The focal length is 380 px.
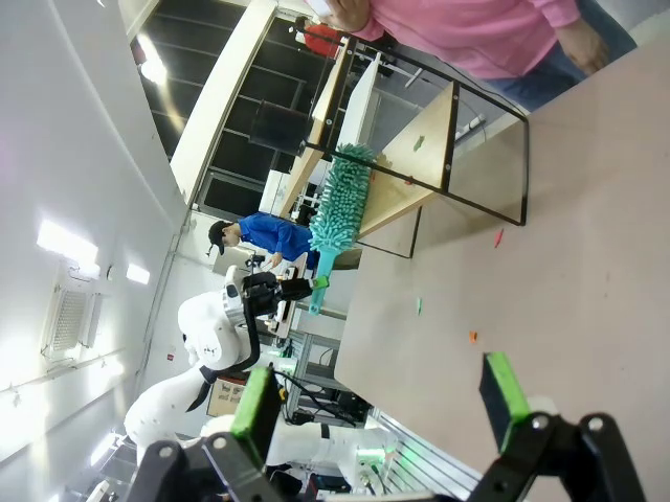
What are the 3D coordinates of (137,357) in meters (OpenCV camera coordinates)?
(-2.752, 1.360, 4.932)

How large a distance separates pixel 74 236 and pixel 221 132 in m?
3.405

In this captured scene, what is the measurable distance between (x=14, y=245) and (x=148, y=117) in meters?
1.812

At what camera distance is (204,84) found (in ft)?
17.386

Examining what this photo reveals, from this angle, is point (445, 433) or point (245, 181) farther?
point (245, 181)

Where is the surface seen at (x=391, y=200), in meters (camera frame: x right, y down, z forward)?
(0.110, -0.110, 0.660)

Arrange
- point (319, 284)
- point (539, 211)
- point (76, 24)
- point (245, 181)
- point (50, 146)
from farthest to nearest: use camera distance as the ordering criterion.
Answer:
point (245, 181), point (50, 146), point (76, 24), point (319, 284), point (539, 211)

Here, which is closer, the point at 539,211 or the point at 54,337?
the point at 539,211

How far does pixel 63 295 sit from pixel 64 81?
173.6 cm

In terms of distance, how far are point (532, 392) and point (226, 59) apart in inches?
246.60

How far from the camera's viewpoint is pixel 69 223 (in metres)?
2.418

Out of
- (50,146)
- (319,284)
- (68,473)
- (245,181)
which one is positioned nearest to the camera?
(319,284)

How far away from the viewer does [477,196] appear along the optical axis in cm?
68.6

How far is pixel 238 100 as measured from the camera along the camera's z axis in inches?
215.50

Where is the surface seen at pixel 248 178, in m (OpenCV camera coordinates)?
(-1.186, -1.254, 5.485)

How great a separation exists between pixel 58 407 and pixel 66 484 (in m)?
1.208

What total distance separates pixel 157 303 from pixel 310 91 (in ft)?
13.146

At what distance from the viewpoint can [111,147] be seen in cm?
263.5

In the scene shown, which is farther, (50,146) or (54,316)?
(54,316)

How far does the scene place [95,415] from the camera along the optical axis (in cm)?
384.7

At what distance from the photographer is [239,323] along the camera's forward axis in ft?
2.327

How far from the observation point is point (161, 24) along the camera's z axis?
520.8 cm

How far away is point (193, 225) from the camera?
538.5cm
